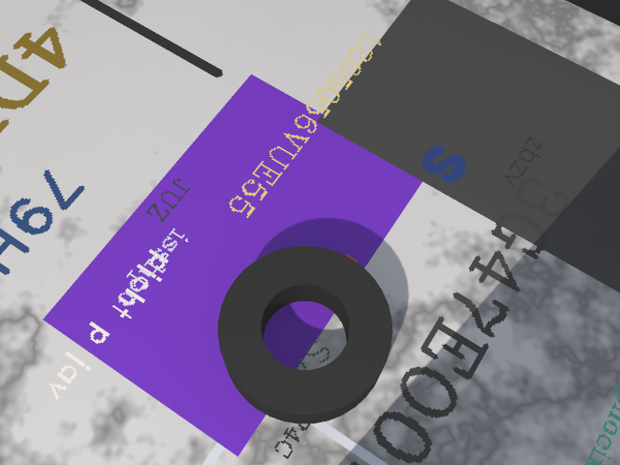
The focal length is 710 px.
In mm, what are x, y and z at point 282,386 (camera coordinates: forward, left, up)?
(247, 10, -53)

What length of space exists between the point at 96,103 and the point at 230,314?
0.408 ft

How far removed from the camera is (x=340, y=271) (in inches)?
10.45

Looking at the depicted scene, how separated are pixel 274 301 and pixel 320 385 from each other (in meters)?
0.037

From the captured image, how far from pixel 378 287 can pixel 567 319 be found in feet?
0.258

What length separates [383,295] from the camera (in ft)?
0.859

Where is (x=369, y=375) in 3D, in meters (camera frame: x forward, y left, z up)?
(0.250, -0.021, -0.050)

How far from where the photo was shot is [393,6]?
0.343 meters

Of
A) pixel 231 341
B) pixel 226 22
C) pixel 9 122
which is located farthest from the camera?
pixel 226 22

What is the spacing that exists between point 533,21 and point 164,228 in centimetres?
19.9

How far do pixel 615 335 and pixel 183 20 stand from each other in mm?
235

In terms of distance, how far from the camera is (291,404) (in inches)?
9.64

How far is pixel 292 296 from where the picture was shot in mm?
273

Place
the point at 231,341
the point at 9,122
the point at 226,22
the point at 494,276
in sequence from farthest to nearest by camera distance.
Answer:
the point at 226,22 → the point at 9,122 → the point at 494,276 → the point at 231,341

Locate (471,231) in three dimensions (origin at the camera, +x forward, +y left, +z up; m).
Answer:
(0.294, -0.067, 0.001)

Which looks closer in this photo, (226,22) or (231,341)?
(231,341)

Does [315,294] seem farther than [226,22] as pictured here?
No

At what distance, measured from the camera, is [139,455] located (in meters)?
0.255

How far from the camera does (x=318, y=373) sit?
250 millimetres

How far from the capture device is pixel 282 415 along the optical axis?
9.83 inches

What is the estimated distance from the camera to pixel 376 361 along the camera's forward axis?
25.2 cm

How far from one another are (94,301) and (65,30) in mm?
137
